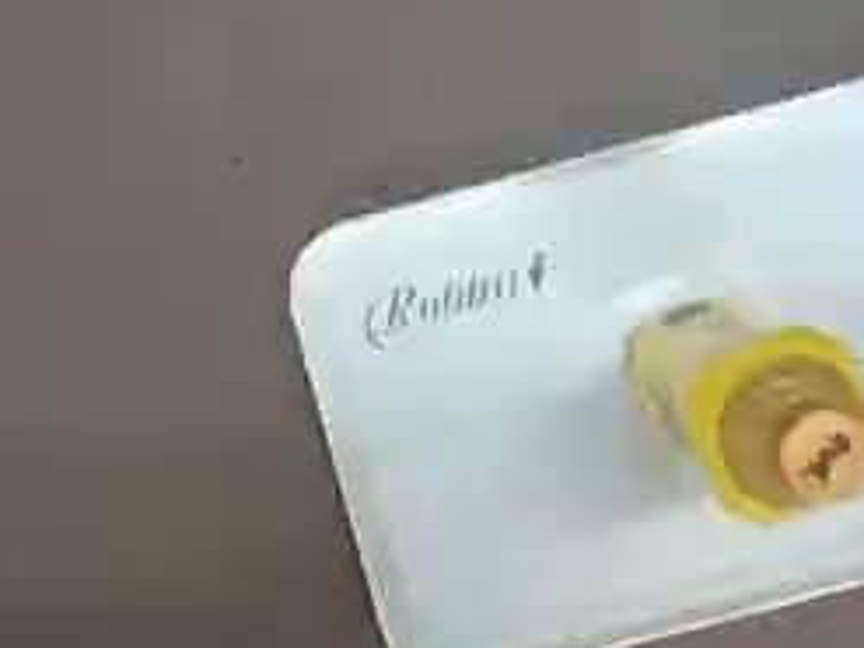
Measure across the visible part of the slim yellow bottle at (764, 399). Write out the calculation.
Real size ~ 6.1 cm
Edges: (693, 454), (840, 341)
Apparent size = sqrt((840 - 693)**2 + (454 - 341)**2) = 185 px
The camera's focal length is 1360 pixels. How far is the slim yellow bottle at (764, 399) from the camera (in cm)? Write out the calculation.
Distance = focal length * real size / apparent size = 1360 * 6.1 / 185 = 44.8 cm
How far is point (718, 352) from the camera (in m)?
0.47
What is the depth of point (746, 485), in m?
0.44
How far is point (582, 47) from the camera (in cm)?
60.9
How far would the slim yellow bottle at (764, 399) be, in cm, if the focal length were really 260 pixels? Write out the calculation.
Distance = focal length * real size / apparent size = 260 * 6.1 / 185 = 8.6 cm
